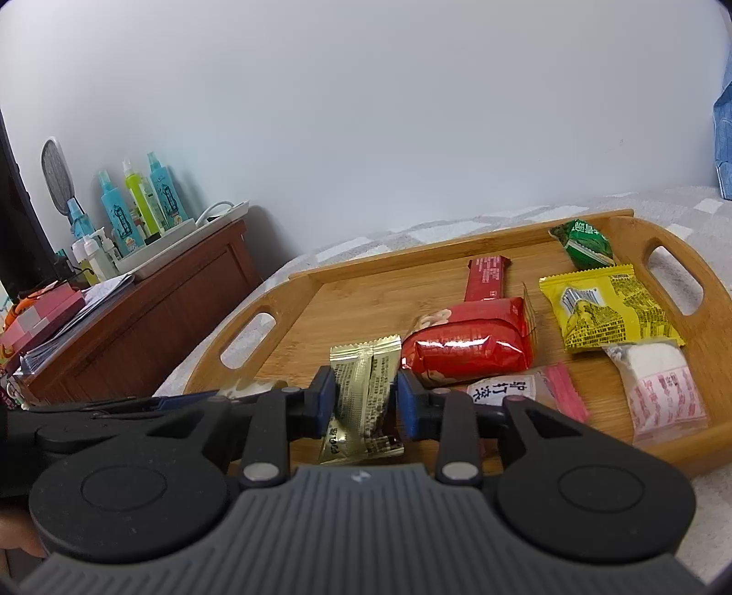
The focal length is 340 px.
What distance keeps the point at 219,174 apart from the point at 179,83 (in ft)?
0.789

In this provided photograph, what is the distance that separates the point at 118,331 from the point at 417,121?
0.533 m

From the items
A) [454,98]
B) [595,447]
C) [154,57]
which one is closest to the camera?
[595,447]

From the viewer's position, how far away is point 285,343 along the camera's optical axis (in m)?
0.292

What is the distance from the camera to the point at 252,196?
65.5cm

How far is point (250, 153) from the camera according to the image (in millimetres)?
606

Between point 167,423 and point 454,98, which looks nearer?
point 167,423

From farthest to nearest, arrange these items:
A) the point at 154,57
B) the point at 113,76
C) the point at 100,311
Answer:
the point at 113,76
the point at 154,57
the point at 100,311

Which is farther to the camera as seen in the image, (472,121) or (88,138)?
(88,138)

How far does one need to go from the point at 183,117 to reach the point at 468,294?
708 mm

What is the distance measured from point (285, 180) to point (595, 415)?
2.016 ft

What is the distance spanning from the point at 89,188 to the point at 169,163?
1.526ft

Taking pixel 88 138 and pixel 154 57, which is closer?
pixel 154 57

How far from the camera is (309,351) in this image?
266mm

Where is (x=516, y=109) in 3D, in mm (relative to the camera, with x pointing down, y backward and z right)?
(-278, -429, 235)

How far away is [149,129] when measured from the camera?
642 millimetres

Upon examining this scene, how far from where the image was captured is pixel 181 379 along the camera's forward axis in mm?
350

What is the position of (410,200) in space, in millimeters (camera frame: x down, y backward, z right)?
(-154, -562, 83)

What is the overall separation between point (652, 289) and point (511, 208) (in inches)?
14.82

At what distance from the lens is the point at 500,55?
0.391 meters

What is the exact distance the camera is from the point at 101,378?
0.327 metres

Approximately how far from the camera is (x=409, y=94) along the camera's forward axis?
470 millimetres

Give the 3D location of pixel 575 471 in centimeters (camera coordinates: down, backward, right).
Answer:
(3.5, -5.0, 4.2)
